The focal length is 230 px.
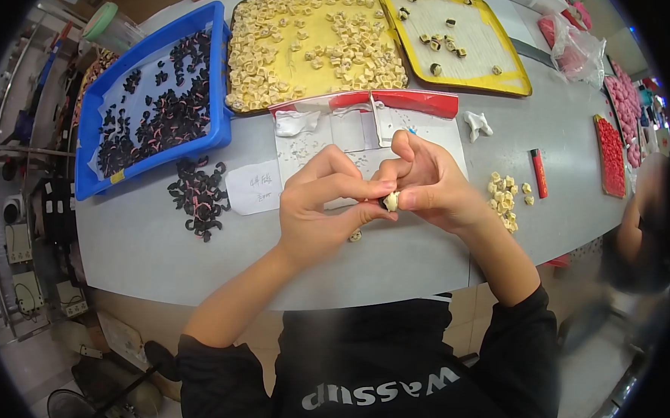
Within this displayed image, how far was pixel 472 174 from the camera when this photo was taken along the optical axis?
27.1 cm

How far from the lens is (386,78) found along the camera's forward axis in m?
0.26

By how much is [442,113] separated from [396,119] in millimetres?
64

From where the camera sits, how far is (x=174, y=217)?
27.1 centimetres

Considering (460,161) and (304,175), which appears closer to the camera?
(304,175)

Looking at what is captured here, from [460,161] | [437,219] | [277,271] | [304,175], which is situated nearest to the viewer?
[304,175]

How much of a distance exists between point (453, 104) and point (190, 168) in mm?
359

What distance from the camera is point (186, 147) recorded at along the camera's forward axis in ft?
0.69

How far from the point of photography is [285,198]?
0.17 m

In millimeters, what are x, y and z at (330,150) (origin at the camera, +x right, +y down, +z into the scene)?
(-3, -45, 176)

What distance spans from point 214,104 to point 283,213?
5.96 inches

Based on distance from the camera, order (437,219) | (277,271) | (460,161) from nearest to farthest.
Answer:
(277,271), (437,219), (460,161)

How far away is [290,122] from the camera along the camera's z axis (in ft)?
0.87

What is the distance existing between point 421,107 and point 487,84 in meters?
0.14

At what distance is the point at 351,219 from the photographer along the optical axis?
0.607 feet

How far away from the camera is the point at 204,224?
0.889ft

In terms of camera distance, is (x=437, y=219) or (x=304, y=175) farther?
(x=437, y=219)

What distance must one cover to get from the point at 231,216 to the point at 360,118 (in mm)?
204

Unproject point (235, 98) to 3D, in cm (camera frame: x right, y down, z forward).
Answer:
(-12.5, -14.0, 25.0)

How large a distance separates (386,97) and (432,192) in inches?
5.51

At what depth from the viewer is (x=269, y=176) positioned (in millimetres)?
274

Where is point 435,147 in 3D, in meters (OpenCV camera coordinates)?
(0.093, -0.057, 0.197)
